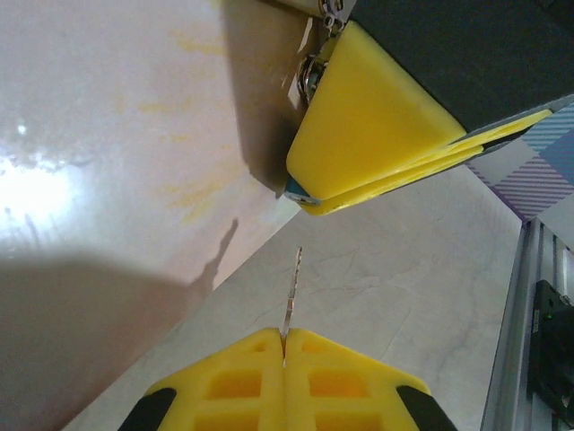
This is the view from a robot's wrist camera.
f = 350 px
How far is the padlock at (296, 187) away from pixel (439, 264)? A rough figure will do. Roughly 33 cm.
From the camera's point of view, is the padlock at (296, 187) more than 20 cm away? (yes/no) No.
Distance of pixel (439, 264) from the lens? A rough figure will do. Roughly 37 cm.
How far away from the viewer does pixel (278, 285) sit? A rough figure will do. Around 25 cm.
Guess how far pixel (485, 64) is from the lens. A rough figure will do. Its depth is about 7 cm.
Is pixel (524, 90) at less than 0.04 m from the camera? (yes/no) No.
